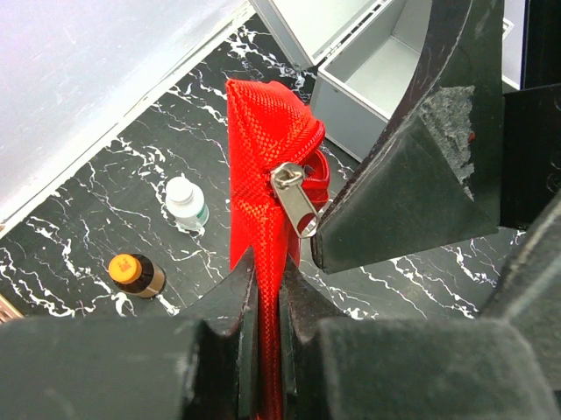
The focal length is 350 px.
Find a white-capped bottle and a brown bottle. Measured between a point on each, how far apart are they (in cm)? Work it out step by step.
White-capped bottle: at (186, 205), depth ≈ 39.8 cm
Brown bottle: at (135, 275), depth ≈ 35.3 cm
Difference in the image plane ≈ 8.4 cm
Depth difference = 39.8 - 35.3 = 4.5 cm
Total distance = √(difference in the image plane² + depth difference²) = √(8.4² + 4.5²) = 9.5 cm
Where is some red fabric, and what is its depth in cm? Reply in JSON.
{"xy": [273, 130], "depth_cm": 8.9}
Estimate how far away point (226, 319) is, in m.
0.075
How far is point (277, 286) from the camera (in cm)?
9.9
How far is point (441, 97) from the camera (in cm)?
10.6
